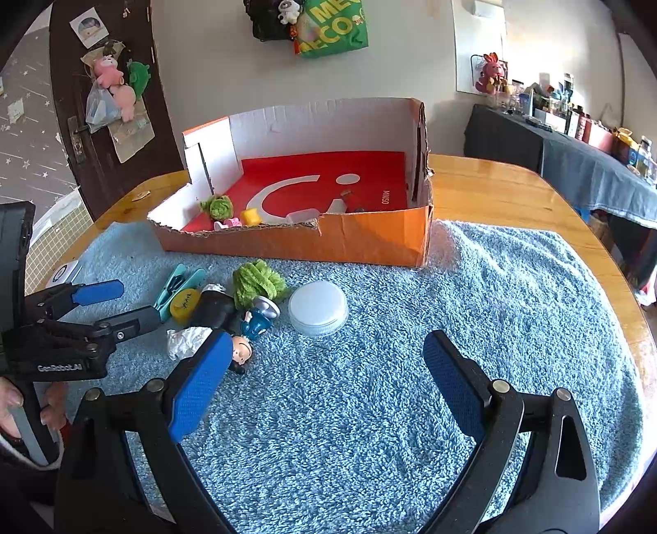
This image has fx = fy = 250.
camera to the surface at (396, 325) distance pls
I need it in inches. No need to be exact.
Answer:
6 in
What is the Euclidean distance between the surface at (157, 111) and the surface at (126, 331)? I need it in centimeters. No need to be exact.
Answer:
173 cm
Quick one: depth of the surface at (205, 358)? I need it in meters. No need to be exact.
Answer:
0.08 m
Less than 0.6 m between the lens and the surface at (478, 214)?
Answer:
yes
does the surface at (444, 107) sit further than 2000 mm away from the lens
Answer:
no
